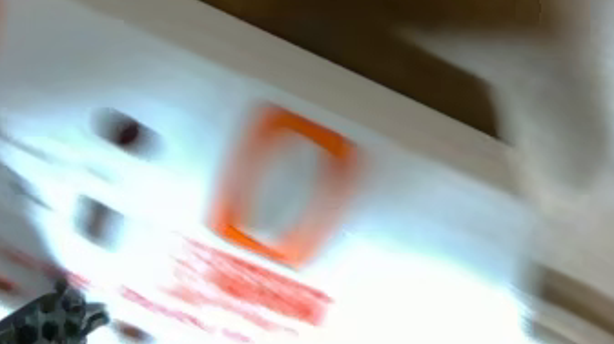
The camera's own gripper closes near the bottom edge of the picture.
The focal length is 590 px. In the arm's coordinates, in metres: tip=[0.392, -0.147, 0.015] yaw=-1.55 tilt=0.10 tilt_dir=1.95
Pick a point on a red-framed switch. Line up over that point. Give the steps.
Red-framed switch: at (285, 181)
Going straight down, the gripper lands at: (352, 313)
Offset right in the image ≈ -0.010 m
Offset up in the image ≈ 0.025 m
Image right, in the arm's axes = (cos(yaw), sin(yaw)) = (cos(-1.55), sin(-1.55)) = (0.021, -1.000)
Image up, in the arm's axes = (-sin(yaw), cos(yaw)) = (1.000, 0.021)
Move = offset right × image right + offset up × image up = -0.010 × (0.021, -1.000) + 0.025 × (1.000, 0.021) = (0.025, 0.011) m
Target = tip + move = (0.392, -0.147) + (0.025, 0.011) = (0.417, -0.136) m
Length of the move = √(0.025² + 0.011²) = 0.027 m
Lined up before the move (within 0.02 m)? 0.027 ≥ 0.02, so no
